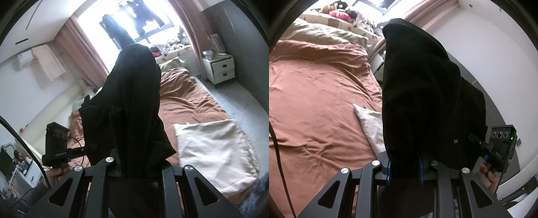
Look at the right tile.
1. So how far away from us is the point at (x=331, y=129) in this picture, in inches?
12.7 inches
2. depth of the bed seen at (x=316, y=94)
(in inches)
13.6 inches
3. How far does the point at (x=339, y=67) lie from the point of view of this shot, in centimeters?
54.2 centimeters
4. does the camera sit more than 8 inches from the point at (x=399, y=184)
no
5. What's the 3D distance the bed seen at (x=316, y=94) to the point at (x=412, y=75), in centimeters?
49.4 centimeters
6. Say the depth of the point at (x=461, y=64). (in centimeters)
110.8 centimeters
